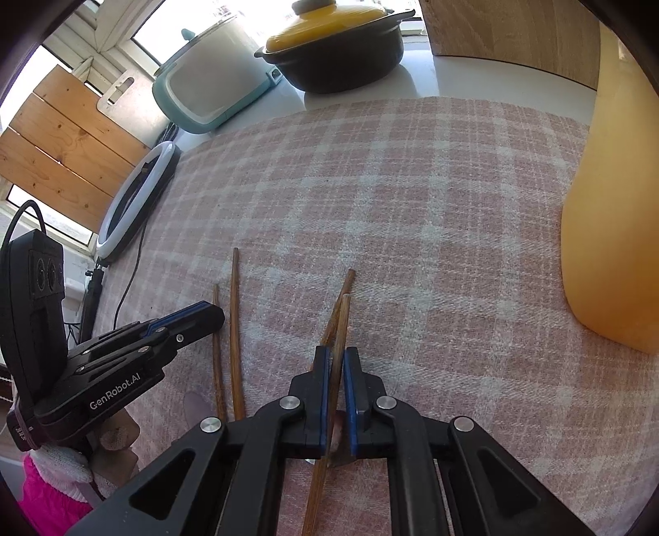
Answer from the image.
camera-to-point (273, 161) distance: 21.3 cm
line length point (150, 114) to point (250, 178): 52.8 cm
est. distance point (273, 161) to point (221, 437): 22.4 cm
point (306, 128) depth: 21.3 cm
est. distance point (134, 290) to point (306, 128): 28.3 cm
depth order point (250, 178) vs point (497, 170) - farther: point (250, 178)
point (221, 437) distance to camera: 5.8 cm
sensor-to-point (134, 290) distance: 25.5 cm
